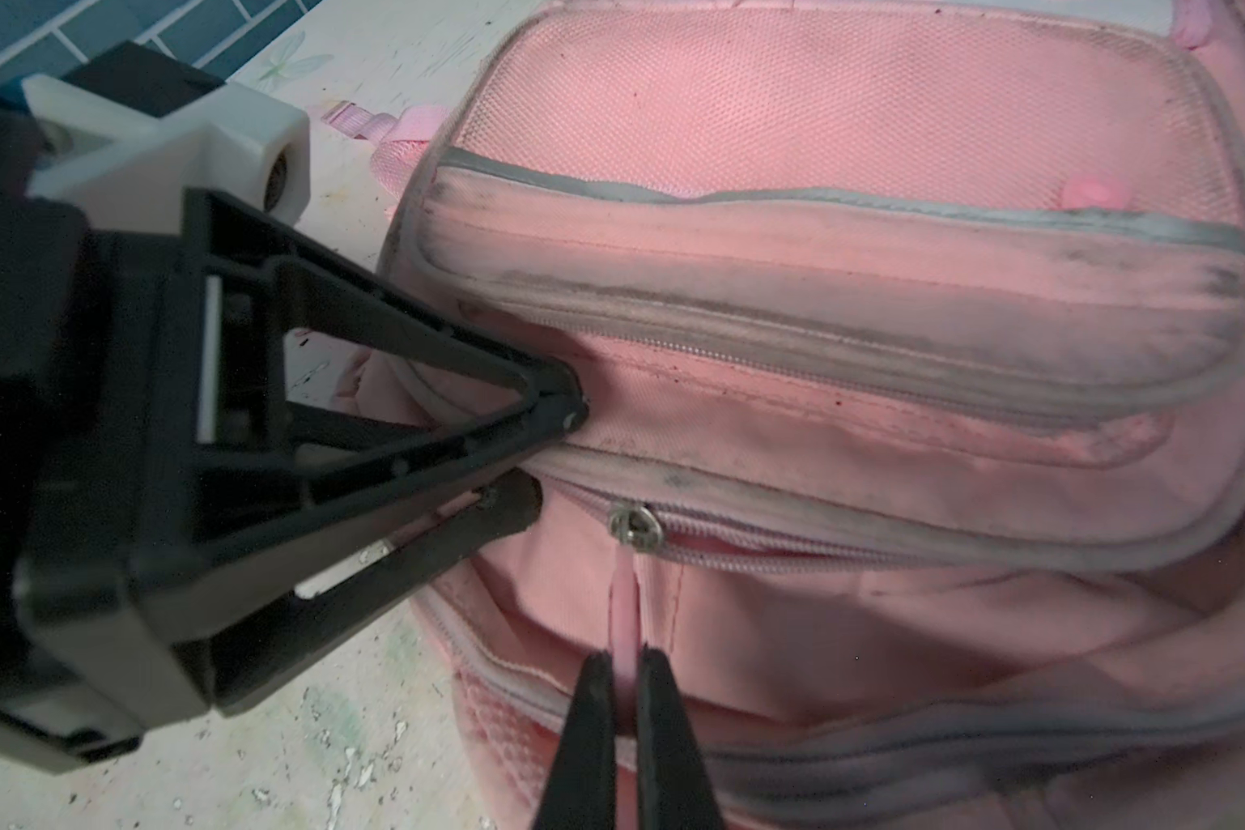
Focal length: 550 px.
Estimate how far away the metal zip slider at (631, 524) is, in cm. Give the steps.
True size ≈ 1.5 cm
Edges: (608, 514), (665, 539)
Size in the image = sqrt((665 - 608)^2 + (539 - 514)^2) = 62 px
Depth = focal length * true size / size in the image = 550 * 1.5 / 62 = 13.3 cm
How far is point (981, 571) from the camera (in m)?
0.126
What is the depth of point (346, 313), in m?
0.127
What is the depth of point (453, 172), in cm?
17.2
